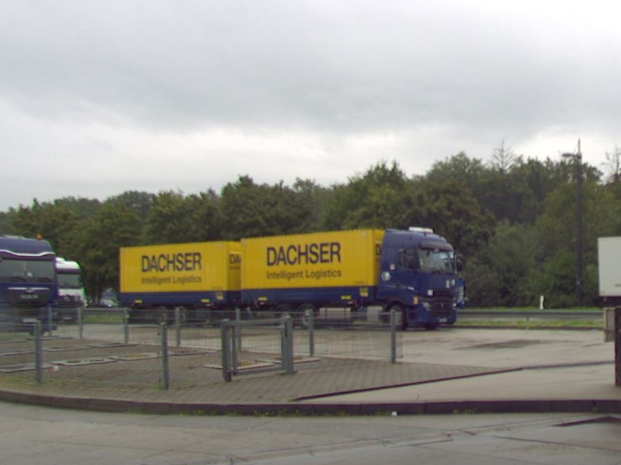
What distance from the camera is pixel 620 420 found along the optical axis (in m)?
8.68

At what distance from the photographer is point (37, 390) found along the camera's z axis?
12607mm

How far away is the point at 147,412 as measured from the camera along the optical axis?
10451mm

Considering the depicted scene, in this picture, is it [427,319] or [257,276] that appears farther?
[257,276]

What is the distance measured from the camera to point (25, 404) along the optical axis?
1203 centimetres

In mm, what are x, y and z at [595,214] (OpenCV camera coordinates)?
(17760, -1191, 47846)

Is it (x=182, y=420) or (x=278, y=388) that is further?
(x=278, y=388)

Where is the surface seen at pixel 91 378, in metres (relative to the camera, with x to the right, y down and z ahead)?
(-3.48, 2.32, 13.61)

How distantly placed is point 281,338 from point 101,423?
11.5 ft

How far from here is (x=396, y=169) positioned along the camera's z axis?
57.1 metres

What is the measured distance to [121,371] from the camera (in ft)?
47.7

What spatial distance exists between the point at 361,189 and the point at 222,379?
43.4 metres

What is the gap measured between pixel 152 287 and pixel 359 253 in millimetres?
13206

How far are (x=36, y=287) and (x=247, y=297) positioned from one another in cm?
860

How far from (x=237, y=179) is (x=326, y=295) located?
35.9 m

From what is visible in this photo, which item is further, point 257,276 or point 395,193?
point 395,193

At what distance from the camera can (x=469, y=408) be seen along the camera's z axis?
9.25 m

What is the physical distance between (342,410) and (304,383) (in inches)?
91.0

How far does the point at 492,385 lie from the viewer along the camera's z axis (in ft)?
35.4

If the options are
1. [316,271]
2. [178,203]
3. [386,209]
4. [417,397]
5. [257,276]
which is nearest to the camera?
[417,397]

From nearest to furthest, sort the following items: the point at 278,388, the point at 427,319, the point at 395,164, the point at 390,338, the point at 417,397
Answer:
the point at 417,397 → the point at 278,388 → the point at 390,338 → the point at 427,319 → the point at 395,164

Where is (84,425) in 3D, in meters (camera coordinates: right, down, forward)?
(-2.62, 2.24, 9.97)

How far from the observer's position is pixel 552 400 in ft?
30.2
